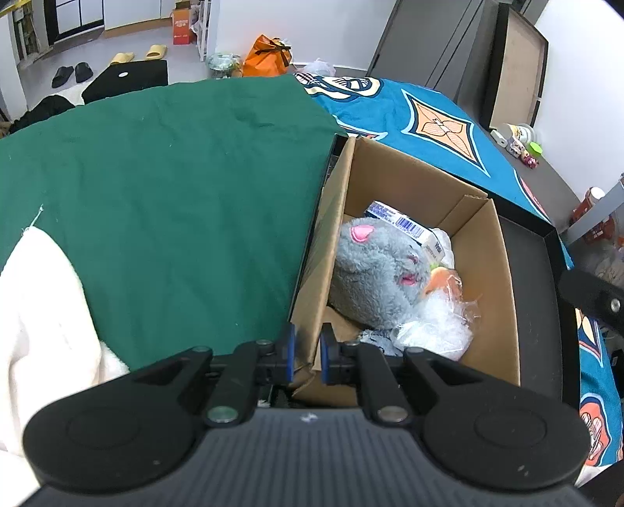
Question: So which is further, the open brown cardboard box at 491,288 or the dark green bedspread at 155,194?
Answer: the dark green bedspread

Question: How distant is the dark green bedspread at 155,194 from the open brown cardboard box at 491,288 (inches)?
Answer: 13.5 inches

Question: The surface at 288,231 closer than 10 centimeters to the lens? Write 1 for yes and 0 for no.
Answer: 0

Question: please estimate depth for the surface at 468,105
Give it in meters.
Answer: 0.639 meters

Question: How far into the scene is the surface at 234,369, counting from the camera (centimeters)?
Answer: 8.0 centimeters

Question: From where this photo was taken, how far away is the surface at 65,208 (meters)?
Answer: 0.248 meters

